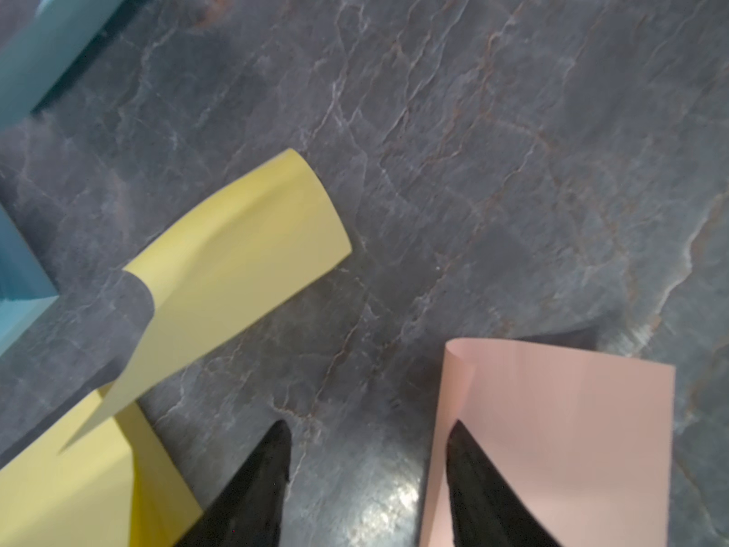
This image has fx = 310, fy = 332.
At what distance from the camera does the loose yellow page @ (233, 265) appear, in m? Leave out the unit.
0.111
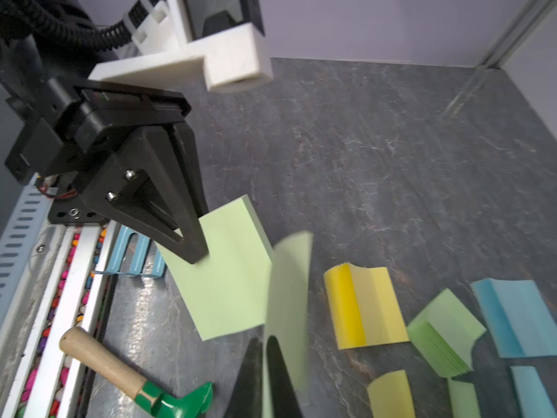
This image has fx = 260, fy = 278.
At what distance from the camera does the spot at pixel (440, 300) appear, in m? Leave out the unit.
0.314
